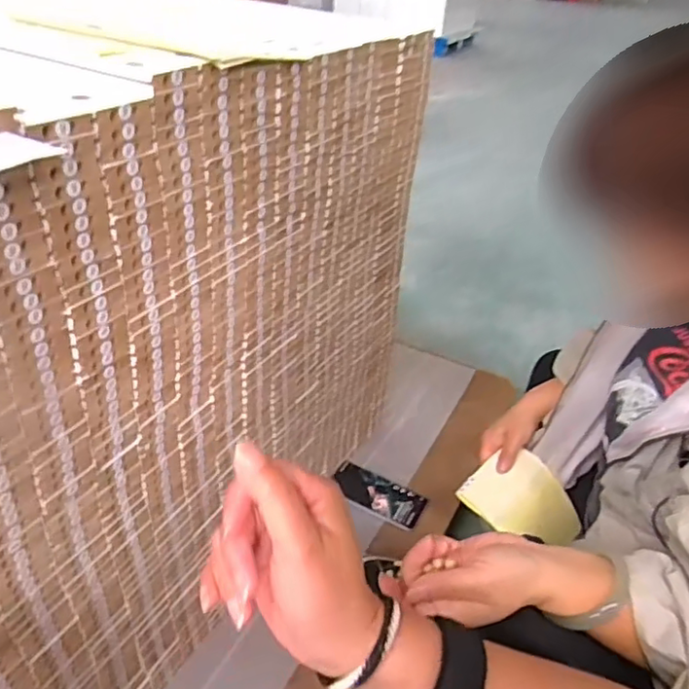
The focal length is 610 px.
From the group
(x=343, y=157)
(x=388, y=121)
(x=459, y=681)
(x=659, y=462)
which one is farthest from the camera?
(x=388, y=121)

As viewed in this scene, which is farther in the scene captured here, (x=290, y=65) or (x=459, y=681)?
(x=290, y=65)

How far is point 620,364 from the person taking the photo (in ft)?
2.456

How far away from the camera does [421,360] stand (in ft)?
4.182

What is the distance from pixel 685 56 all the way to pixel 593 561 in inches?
16.09

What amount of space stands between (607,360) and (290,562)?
60.5 centimetres

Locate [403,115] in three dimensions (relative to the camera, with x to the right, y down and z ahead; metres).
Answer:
(0.077, -0.299, 0.790)

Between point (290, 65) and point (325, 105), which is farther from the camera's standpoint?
point (325, 105)

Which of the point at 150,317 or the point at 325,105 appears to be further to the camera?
the point at 325,105

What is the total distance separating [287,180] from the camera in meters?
0.608

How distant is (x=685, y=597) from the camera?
457 mm

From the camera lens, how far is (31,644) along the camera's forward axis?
1.693 ft

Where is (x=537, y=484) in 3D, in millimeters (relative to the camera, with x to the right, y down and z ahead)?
(269, 194, 843)

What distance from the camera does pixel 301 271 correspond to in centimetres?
70.1

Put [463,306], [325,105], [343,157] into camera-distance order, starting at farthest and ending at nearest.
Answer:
[463,306] → [343,157] → [325,105]

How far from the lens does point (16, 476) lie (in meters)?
0.429

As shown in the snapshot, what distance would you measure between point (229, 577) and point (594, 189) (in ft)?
1.707

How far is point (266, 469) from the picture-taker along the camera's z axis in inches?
12.00

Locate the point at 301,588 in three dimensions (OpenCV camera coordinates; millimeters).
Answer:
(-21, 119, 296)

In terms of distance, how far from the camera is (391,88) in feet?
2.415

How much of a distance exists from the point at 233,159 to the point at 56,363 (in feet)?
0.732

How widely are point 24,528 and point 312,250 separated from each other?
0.409 meters

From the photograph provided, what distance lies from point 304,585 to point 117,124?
31.0 centimetres
